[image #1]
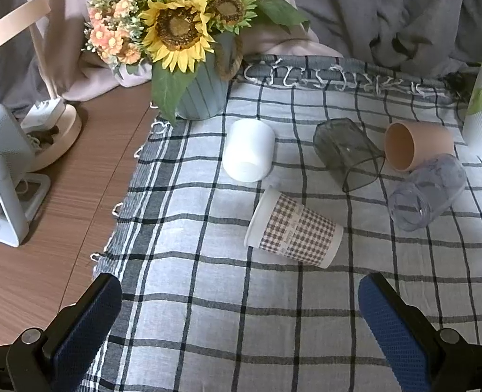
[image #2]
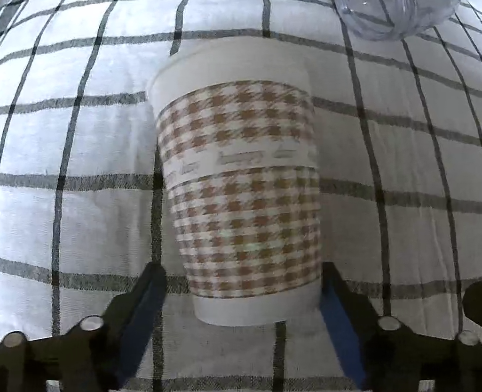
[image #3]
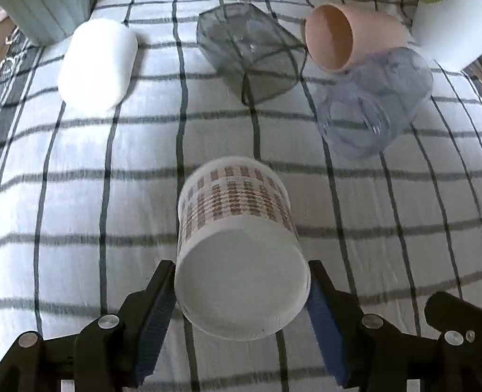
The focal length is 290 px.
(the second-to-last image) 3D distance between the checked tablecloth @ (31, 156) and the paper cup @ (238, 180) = 14 centimeters.
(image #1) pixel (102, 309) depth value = 9 centimeters.
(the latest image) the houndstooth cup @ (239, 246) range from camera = 9 centimeters.
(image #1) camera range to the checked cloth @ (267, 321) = 28 centimeters.
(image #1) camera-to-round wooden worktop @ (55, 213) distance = 39 centimeters.
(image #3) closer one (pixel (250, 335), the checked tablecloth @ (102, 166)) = Pixel (250, 335).
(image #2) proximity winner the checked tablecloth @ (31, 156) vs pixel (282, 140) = Pixel (282, 140).
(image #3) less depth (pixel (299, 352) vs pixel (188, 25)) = Pixel (299, 352).
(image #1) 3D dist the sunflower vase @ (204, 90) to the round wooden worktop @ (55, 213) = 31 centimeters.
